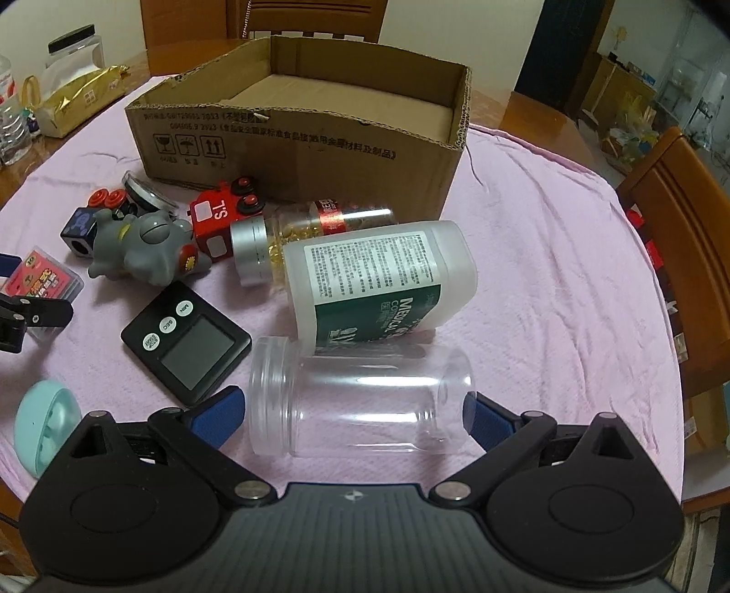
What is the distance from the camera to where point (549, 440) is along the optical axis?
77 millimetres

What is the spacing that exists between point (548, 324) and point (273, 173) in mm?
213

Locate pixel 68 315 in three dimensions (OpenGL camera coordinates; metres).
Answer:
(-0.189, -0.002, -0.165)

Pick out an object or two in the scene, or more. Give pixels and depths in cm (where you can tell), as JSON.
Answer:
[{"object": "clear jar", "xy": [361, 402]}, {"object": "cardboard box", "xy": [297, 132], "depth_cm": 18.1}]

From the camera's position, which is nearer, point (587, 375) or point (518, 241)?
point (587, 375)

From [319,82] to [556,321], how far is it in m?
0.373

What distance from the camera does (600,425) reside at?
2.84 inches

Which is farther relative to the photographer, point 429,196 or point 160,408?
point 429,196

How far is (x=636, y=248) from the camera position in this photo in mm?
269

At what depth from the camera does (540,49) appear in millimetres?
2245

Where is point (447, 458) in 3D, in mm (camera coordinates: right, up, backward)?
(47, -74, -158)

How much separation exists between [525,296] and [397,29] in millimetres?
2047

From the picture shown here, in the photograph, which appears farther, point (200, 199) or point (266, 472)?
point (200, 199)

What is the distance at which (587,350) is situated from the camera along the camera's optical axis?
0.195m

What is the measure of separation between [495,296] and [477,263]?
0.028m

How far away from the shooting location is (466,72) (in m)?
0.275

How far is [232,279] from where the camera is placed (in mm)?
200

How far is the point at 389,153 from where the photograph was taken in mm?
178
